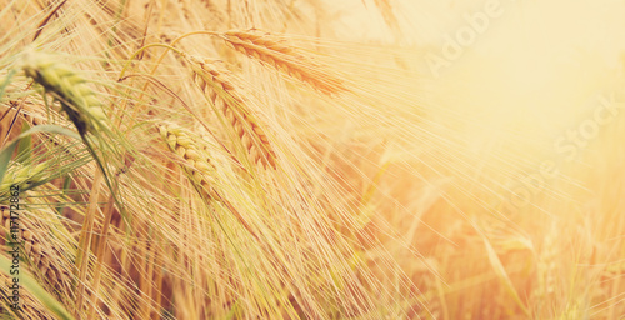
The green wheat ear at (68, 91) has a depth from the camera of 0.350 m.
